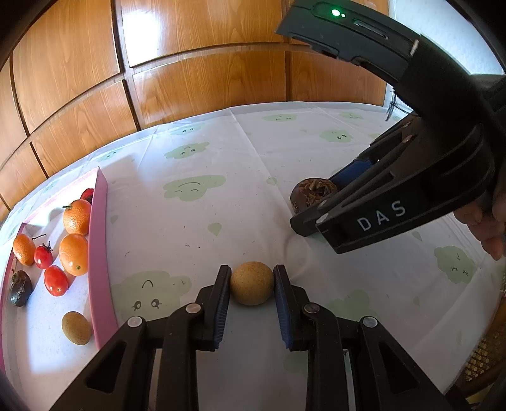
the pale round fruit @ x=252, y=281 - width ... 2.5 cm.
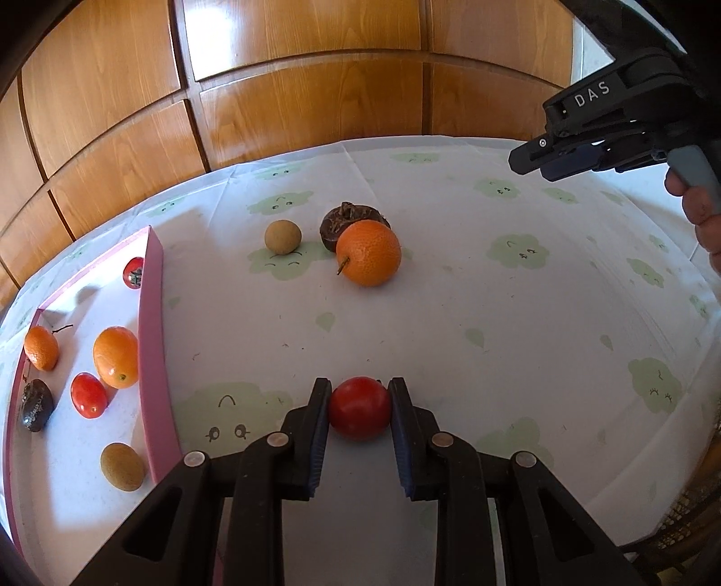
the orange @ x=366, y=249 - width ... 3.8 cm.
